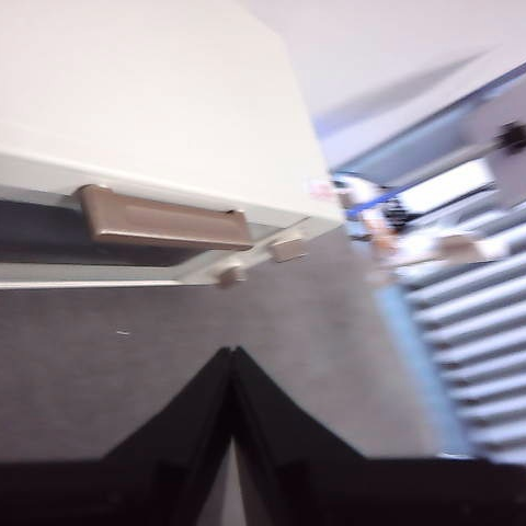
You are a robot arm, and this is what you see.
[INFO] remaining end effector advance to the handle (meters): 0.14
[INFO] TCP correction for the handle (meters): 0.05 to the left / 0.00 up
